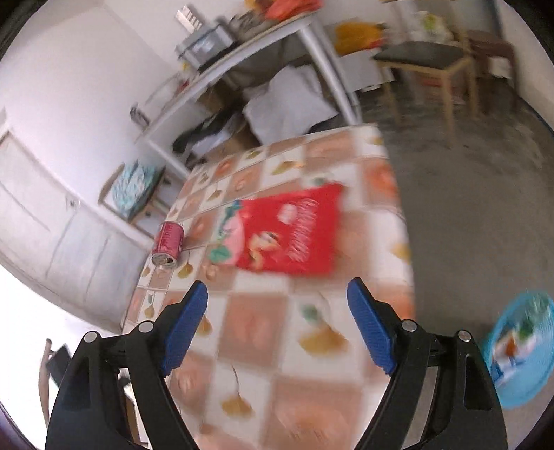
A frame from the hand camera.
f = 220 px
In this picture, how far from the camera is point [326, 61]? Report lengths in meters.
0.610 meters
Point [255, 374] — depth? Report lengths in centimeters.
20.1 centimeters
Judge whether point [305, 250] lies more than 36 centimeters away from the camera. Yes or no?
no
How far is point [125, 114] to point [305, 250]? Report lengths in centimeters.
210.6 centimeters
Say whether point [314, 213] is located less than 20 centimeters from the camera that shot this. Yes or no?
no
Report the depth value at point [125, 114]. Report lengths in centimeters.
142.0 centimeters
